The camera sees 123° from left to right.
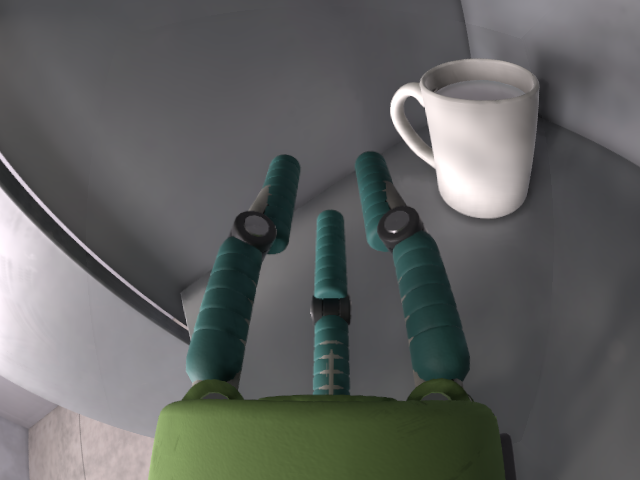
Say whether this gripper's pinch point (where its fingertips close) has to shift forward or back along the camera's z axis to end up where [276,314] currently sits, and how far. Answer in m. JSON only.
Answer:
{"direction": "forward", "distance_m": 0.082}

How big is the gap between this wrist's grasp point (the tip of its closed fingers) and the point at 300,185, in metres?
0.15

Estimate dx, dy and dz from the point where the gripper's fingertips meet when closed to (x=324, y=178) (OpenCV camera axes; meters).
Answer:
(0.000, -0.041, 0.151)

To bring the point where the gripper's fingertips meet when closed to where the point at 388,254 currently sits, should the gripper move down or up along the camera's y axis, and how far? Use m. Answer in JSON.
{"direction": "down", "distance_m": 0.028}

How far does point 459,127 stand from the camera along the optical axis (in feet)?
0.49

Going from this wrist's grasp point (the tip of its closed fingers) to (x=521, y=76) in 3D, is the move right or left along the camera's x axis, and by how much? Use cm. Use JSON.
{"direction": "right", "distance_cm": 13.2}

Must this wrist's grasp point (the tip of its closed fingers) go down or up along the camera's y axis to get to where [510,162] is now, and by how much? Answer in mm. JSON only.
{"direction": "up", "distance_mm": 30}

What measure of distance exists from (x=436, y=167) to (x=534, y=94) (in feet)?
0.31

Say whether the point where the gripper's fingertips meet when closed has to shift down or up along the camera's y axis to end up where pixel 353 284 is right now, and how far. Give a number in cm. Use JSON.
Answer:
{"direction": "down", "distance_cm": 4.8}

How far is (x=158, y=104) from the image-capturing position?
17.4 cm

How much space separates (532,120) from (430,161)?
0.10 meters

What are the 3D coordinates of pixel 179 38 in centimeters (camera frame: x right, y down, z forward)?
(-9.6, -13.8, 15.5)

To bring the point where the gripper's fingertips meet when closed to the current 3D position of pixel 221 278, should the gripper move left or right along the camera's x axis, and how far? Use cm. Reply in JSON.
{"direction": "left", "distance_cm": 3.0}

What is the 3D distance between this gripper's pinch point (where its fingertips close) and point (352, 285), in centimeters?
9.2

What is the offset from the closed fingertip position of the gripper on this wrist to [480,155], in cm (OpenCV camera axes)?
(9.2, -3.3, 2.7)

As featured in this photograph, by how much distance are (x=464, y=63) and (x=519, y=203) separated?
0.363 ft

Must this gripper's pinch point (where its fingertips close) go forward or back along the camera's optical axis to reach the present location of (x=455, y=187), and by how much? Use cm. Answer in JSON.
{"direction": "forward", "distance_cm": 6.2}

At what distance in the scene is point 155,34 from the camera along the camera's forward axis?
145 mm

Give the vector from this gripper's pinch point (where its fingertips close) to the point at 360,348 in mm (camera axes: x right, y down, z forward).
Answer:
(21, 83, 43)

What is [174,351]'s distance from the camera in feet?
0.94
